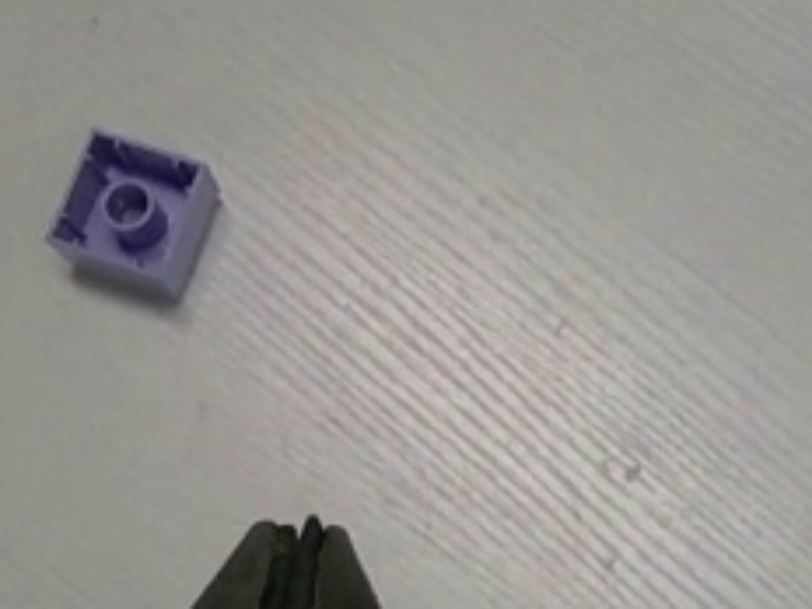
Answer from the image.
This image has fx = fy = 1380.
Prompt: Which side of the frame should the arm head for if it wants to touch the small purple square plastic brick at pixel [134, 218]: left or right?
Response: left

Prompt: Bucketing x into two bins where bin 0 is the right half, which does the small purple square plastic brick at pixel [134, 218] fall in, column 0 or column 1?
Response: column 1

